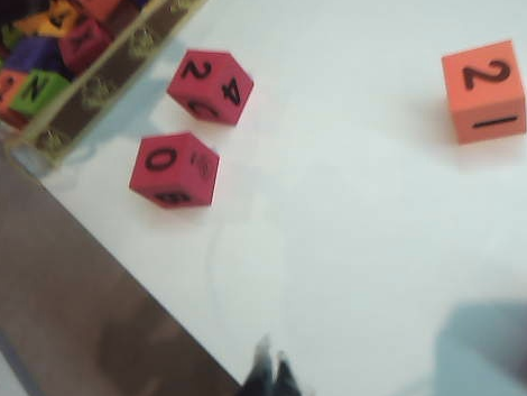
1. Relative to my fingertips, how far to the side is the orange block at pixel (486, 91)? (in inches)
Right 4.6 in
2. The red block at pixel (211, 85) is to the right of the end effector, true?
No
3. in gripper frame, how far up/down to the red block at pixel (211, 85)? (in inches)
Down 3.5 in
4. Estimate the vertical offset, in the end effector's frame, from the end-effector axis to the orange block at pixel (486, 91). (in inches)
Down 2.2 in
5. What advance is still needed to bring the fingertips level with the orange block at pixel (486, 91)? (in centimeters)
Roughly 27.2 cm
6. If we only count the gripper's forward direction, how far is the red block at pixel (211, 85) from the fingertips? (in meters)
Roughly 0.363 m
